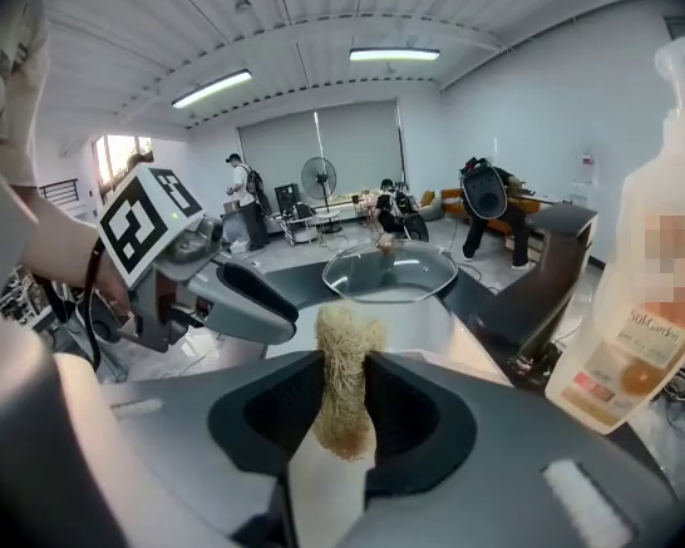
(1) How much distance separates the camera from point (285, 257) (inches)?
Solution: 109 in
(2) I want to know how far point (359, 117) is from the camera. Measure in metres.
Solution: 2.92 m
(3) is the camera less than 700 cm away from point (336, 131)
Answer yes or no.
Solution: yes
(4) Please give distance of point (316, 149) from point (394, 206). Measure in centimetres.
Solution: 215 cm
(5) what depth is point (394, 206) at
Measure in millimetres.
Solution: 2295 mm
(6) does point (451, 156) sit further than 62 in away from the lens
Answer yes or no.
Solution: yes
